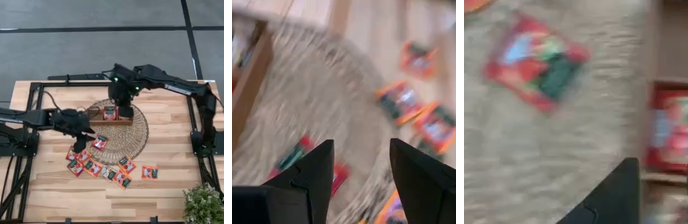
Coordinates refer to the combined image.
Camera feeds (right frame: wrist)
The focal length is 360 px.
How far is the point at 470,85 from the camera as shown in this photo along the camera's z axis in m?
0.35

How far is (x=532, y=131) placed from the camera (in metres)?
0.34

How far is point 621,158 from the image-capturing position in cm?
32.2

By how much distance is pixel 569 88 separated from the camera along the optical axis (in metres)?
0.34

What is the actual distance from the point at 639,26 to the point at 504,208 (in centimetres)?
20.6

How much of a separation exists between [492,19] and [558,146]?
13.6cm

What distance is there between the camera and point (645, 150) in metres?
0.28

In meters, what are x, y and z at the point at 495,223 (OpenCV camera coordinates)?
(-0.068, 0.097, 0.330)

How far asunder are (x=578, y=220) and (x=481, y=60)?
0.30 metres

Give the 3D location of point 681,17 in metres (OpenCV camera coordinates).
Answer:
(0.096, -0.086, 0.317)

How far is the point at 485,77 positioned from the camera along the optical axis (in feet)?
1.14

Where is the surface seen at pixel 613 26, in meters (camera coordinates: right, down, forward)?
(0.037, -0.081, 0.339)

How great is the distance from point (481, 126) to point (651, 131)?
6.14 inches

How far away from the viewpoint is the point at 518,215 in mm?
328

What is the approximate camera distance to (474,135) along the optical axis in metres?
0.34

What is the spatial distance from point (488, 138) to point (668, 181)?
0.17m

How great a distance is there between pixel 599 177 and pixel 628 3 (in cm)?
16.5

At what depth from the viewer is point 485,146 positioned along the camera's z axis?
0.34 meters
